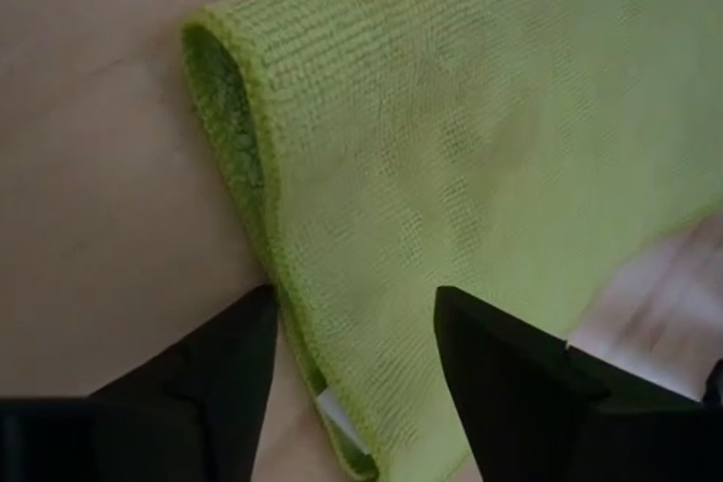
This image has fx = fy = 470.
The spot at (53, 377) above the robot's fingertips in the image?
Nope.
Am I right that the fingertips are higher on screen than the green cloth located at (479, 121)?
Nope.
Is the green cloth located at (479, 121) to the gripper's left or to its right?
Right, as far as I can tell.
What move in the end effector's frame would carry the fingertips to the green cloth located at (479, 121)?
Go 0.032m right, 0.041m up and 0.025m forward.
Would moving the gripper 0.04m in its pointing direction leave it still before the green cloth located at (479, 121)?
Nope.
